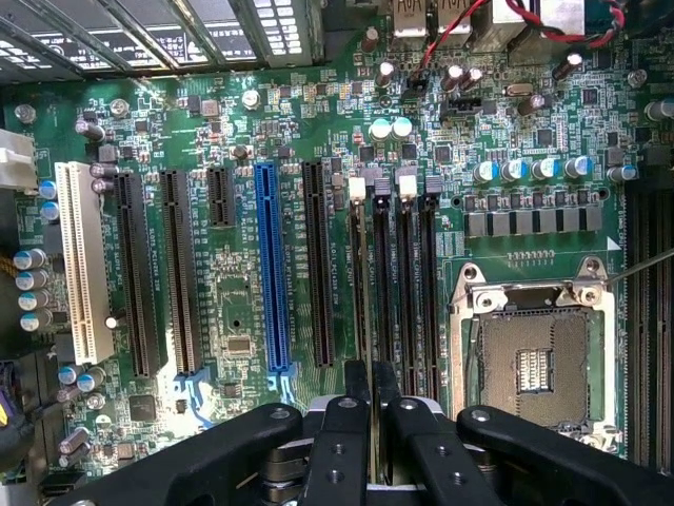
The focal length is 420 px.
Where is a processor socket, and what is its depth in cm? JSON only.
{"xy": [535, 364], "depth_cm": 19.1}
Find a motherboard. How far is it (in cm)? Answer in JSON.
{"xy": [237, 306], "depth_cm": 19.1}
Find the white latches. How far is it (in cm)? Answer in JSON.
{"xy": [357, 190], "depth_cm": 16.9}
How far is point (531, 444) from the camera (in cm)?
8.8
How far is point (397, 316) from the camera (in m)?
0.189
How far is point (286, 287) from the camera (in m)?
0.190
